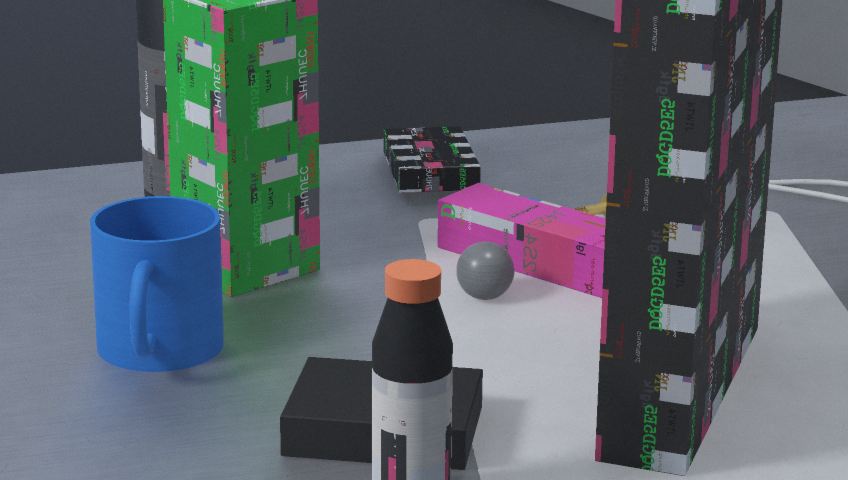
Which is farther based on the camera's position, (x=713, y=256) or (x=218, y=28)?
(x=218, y=28)

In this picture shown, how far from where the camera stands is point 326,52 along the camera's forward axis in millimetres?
5205

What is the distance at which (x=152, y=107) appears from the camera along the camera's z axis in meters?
1.447

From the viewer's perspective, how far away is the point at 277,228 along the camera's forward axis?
1.412 metres

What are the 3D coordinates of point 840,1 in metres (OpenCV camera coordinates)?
(0.988, -0.566, 4.864)

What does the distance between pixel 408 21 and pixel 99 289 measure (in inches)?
167.02

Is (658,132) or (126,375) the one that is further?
(126,375)

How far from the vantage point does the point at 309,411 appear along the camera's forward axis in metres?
1.180

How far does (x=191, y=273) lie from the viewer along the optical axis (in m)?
1.276

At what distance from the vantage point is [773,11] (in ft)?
4.093

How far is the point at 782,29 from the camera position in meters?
5.031

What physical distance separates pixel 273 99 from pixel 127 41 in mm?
3981

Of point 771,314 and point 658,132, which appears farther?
point 771,314

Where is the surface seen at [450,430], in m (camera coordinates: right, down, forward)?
(0.014, 0.104, 1.115)

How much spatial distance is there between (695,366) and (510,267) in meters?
0.260

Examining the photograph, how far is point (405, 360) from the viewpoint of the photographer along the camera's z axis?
42.62 inches

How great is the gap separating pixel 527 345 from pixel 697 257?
23.7cm
